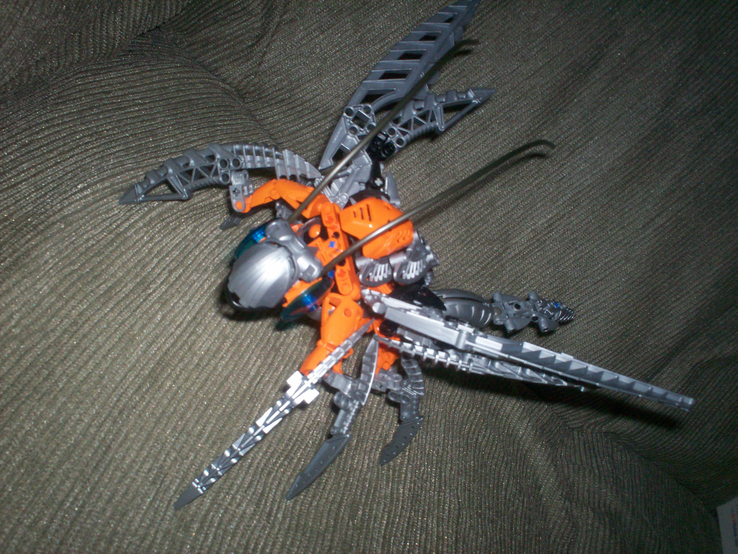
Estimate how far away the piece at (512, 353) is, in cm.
38.6
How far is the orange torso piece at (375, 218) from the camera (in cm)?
40.8
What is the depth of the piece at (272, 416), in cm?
35.8
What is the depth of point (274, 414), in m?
0.351
